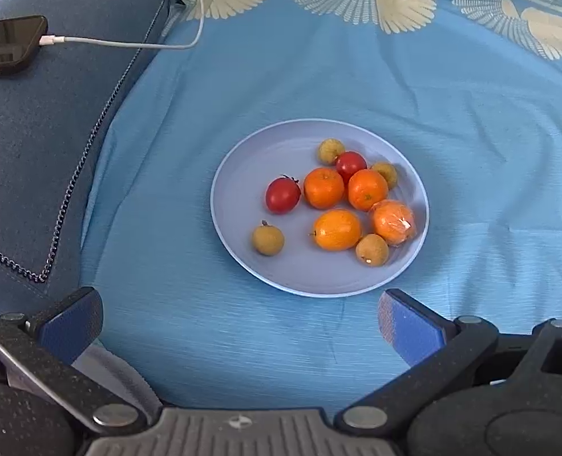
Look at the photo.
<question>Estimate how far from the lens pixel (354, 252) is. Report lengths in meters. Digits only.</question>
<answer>0.363</answer>
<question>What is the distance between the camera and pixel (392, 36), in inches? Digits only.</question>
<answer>21.5</answer>
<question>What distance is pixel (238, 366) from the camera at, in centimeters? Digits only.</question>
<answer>31.8</answer>
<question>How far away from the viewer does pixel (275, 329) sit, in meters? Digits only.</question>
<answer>0.333</answer>
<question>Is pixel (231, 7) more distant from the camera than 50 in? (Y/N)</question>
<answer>N</answer>
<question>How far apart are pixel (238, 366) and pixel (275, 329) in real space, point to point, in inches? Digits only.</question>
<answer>1.6</answer>
